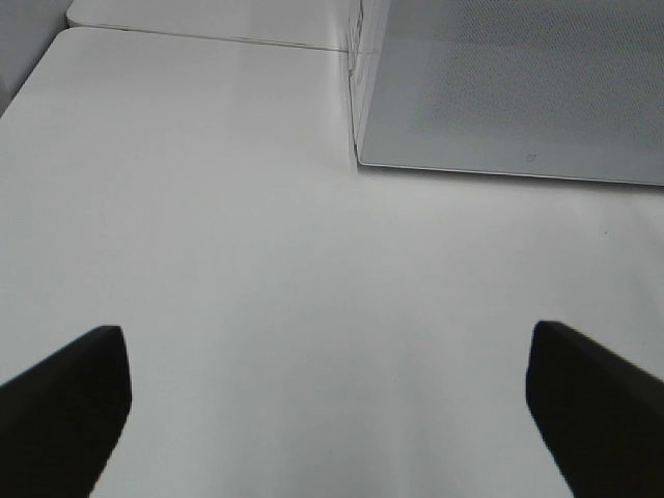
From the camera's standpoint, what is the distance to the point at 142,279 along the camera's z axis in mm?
395

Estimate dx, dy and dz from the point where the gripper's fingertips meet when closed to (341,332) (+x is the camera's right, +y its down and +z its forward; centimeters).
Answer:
(0.9, 4.6, 25.6)

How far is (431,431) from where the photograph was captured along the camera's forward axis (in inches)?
13.14

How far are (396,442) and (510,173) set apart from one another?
28.0cm

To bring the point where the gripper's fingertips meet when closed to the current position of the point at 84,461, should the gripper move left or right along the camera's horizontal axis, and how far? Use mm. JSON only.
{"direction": "left", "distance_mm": 47}

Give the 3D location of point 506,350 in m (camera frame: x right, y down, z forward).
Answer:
(0.130, 0.091, 0.378)

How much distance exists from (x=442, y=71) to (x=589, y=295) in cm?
21.6

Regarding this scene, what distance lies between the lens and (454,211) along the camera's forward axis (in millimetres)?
469

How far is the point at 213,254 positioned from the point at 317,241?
0.087 metres

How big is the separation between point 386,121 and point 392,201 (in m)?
0.073

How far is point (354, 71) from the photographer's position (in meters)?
0.547

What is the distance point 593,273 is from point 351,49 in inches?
14.42

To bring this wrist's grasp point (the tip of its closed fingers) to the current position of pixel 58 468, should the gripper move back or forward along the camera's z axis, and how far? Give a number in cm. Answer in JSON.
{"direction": "back", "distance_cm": 2.9}

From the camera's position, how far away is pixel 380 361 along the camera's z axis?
36.4cm

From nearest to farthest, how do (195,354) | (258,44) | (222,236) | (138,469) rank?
(138,469) → (195,354) → (222,236) → (258,44)

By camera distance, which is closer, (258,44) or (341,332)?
(341,332)

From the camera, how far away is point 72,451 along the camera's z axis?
9.6 cm

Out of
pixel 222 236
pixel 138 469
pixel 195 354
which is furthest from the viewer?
pixel 222 236

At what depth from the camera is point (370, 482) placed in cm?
30.9

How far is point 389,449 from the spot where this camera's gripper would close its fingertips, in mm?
233

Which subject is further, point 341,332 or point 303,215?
point 303,215

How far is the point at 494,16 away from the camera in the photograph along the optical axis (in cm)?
37.7

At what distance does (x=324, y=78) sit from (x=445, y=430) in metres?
0.420

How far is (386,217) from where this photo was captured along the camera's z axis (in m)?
0.460

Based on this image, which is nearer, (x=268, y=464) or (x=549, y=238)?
(x=268, y=464)

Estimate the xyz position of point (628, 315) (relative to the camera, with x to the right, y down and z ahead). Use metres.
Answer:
(0.234, 0.070, 0.406)

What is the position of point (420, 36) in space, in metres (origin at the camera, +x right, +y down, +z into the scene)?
(0.068, -0.142, 0.384)
